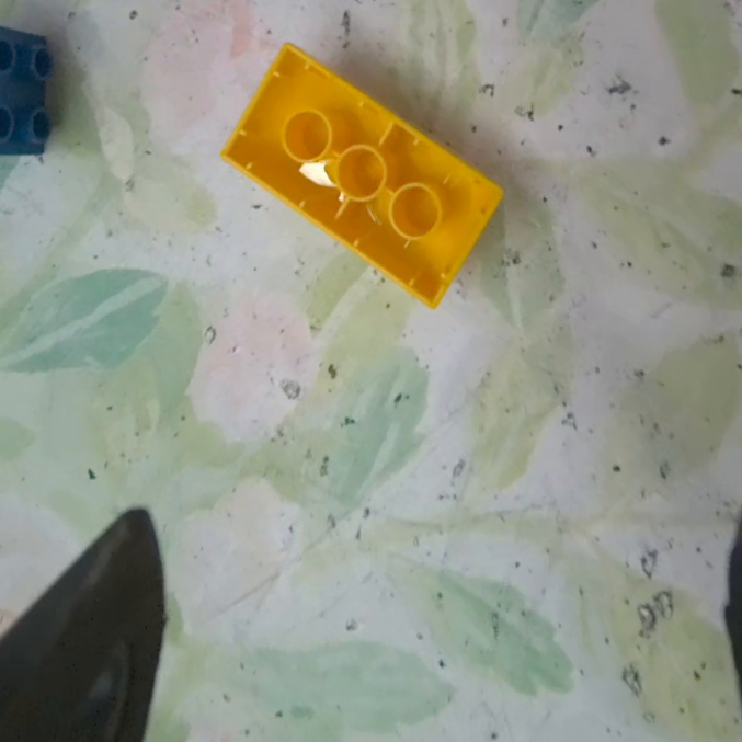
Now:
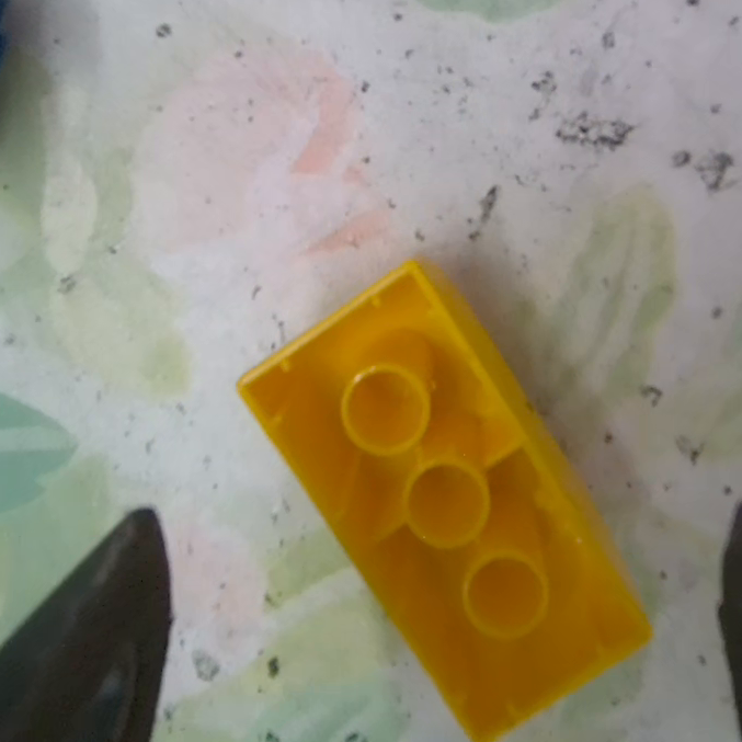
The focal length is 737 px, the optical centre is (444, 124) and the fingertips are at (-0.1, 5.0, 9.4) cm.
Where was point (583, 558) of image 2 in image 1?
[456, 173]
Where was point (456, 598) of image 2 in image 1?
[392, 229]
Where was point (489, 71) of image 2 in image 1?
out of view
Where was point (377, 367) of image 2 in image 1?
[294, 112]
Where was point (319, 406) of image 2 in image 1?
[271, 149]
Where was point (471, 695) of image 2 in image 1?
[417, 278]
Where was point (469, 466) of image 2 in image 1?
[367, 146]
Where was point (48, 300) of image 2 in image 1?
[122, 199]
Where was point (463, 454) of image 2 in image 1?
[361, 141]
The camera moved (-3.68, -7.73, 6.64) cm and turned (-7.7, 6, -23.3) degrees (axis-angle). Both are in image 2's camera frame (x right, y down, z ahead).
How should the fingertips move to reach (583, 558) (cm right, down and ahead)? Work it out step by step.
Match in image 1: (456, 173)
Lens distortion: small
With the camera's turn undone = (456, 173) rotated by (7.7, -6, 23.3) degrees = (380, 62)
Parallax in y = 62 − 558 = -496 px
Pixels from centre = 62 − 124 = -62 px
Depth = (focal length × move down − pixels from centre × move ahead) / parallax = (737 × (-7.73) − (-62) × 6.64) / (-496) = (-5697.01 − (-411.68)) / (-496) = -5285.33 / (-496) = 10.7 cm
Right of the camera ≈ 2.0 cm
Down from the camera ≈ 5.9 cm
From the fingertips = (right, down, depth) − fingertips = (2.0, 5.9, 10.7) − (-0.1, 5.0, 9.4) = (2.1, 0.9, 1.3) cm
Between the fingers? maybe
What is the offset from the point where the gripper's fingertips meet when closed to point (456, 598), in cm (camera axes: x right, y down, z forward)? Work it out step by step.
Match in image 1: (392, 229)
Lens distortion: small
With the camera's turn undone = (392, 229) rotated by (7.7, -6, 23.3) degrees = (298, 88)
Parallax in y = 88 − 598 = -510 px
Pixels from centre = 88 − 124 = -36 px
Depth = (focal length × move down − pixels from centre × move ahead) / parallax = (737 × (-7.73) − (-36) × 6.64) / (-510) = (-5697.01 − (-239.04)) / (-510) = -5457.97 / (-510) = 10.7 cm
Right of the camera ≈ 0.2 cm
Down from the camera ≈ 6.4 cm
From the fingertips = (right, down, depth) − fingertips = (0.2, 6.4, 10.7) − (-0.1, 5.0, 9.4) = (0.3, 1.4, 1.3) cm
Between the fingers? no
